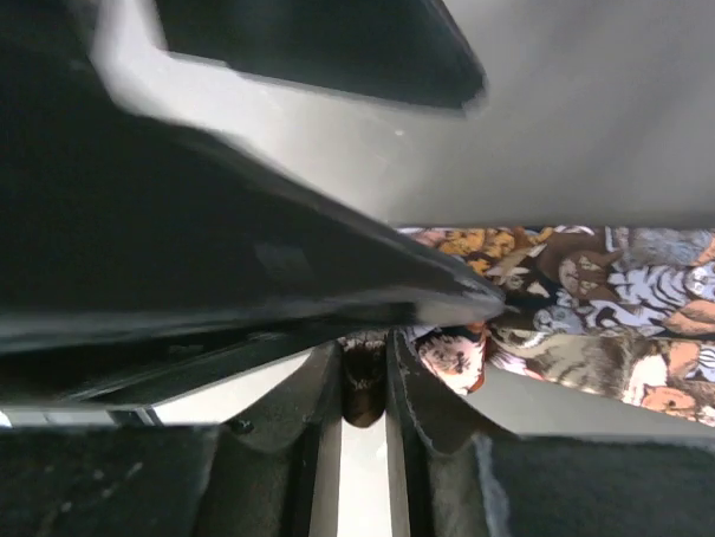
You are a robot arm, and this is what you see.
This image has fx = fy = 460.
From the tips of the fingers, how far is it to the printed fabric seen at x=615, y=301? 7.3 cm.
